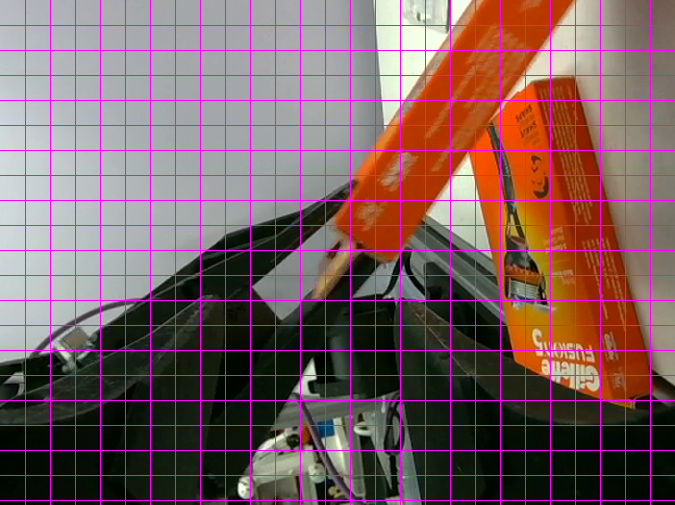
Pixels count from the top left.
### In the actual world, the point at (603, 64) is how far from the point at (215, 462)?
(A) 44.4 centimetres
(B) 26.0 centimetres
B

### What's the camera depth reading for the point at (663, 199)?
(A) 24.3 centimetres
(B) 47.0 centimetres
A

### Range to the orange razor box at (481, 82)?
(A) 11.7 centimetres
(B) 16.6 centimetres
B

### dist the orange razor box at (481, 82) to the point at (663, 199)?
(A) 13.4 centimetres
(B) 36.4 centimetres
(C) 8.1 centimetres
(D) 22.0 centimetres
A

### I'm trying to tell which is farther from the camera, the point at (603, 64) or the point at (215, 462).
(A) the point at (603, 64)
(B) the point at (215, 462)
A

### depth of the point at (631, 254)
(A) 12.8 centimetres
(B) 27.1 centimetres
B

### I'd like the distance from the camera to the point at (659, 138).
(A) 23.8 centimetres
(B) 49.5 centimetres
A

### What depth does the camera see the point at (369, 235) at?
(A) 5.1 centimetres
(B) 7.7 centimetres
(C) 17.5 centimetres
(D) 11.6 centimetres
C

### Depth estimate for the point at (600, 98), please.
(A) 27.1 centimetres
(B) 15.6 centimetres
A

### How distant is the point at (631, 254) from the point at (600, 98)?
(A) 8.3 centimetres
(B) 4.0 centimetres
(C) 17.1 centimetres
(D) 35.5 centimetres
A

